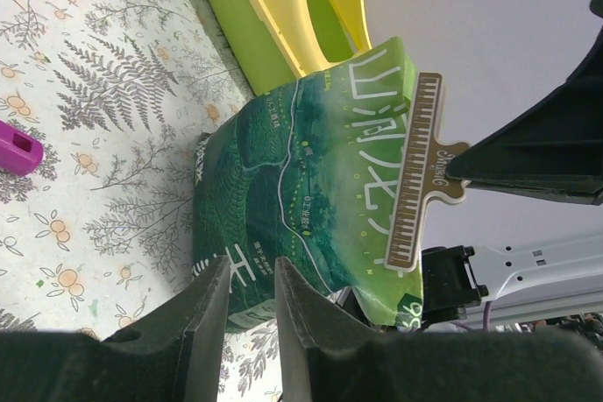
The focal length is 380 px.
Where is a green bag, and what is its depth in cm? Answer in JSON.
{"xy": [298, 162], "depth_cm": 28.1}
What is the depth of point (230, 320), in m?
0.300
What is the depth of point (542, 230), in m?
0.687
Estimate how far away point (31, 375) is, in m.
0.031
